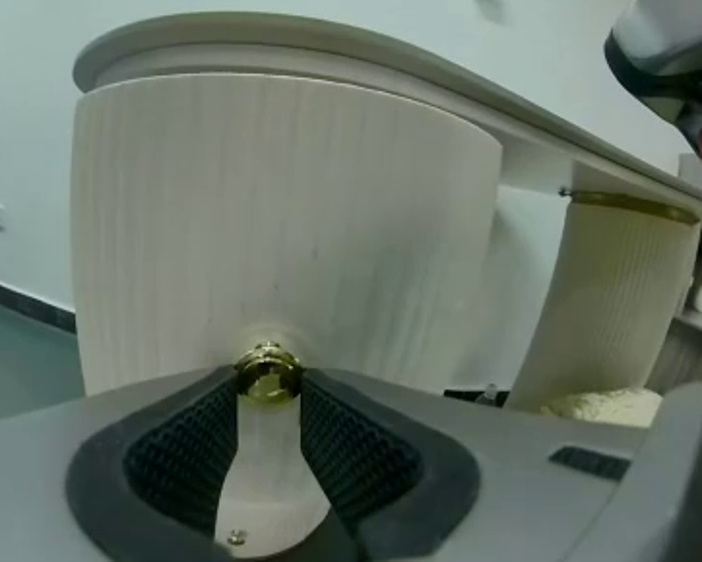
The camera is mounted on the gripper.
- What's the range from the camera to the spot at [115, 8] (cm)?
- 47.3 centimetres
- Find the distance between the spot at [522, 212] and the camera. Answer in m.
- 0.856 metres
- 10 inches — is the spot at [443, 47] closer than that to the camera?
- no
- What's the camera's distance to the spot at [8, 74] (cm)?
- 43.3 centimetres
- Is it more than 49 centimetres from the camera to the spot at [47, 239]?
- yes
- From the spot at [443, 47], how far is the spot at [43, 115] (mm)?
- 1340 millimetres
